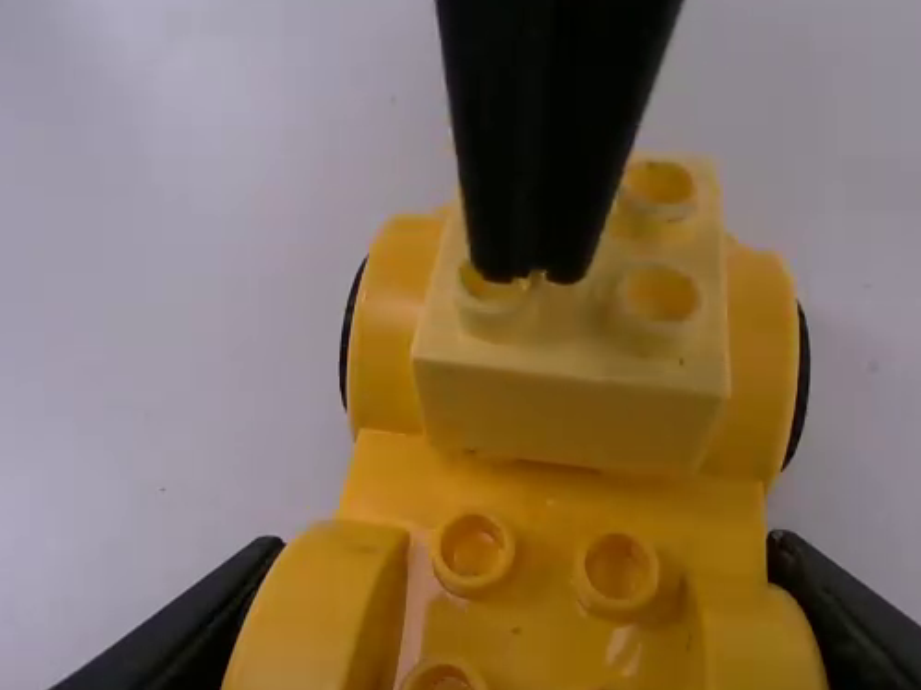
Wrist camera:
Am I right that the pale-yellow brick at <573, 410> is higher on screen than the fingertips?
Yep.
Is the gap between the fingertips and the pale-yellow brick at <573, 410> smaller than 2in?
yep
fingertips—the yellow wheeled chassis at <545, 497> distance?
15mm, roughly.
